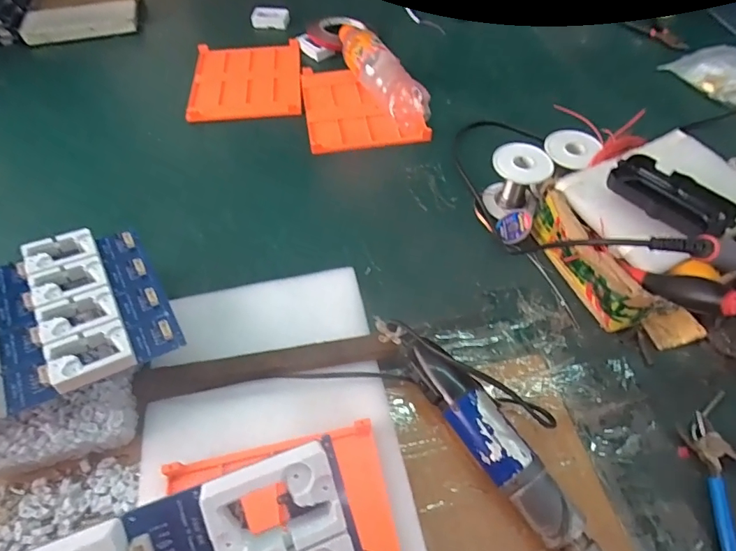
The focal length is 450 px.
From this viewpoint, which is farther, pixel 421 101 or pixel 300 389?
pixel 421 101

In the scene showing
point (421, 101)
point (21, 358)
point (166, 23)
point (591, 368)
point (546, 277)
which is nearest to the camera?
point (21, 358)

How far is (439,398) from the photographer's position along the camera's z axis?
1.253 ft

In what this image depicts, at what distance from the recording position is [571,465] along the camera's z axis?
1.253 feet

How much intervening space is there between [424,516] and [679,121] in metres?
0.636

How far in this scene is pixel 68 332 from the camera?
0.364 meters

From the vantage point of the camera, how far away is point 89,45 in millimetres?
769

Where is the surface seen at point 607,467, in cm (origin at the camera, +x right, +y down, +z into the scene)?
(20.0, 16.1, 37.9)

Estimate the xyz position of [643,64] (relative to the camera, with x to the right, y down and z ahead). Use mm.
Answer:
(443, -340, 729)

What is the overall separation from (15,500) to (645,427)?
1.739 feet

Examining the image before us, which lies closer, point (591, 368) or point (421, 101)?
point (591, 368)

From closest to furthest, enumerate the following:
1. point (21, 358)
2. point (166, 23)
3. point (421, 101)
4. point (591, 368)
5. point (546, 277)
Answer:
1. point (21, 358)
2. point (591, 368)
3. point (546, 277)
4. point (421, 101)
5. point (166, 23)

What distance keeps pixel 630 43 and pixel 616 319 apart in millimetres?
591

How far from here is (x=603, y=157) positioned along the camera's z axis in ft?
1.683

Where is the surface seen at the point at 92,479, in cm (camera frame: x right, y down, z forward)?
(-22.5, 16.7, 37.0)

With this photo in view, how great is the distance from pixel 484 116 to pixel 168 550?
0.624m

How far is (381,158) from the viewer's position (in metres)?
0.611

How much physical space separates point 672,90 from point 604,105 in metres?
0.121

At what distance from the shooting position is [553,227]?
48.0 centimetres

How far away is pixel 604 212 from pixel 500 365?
0.598 feet

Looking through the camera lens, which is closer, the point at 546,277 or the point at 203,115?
the point at 546,277

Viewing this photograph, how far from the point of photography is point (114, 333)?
36.9 cm

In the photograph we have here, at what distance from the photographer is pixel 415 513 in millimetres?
347
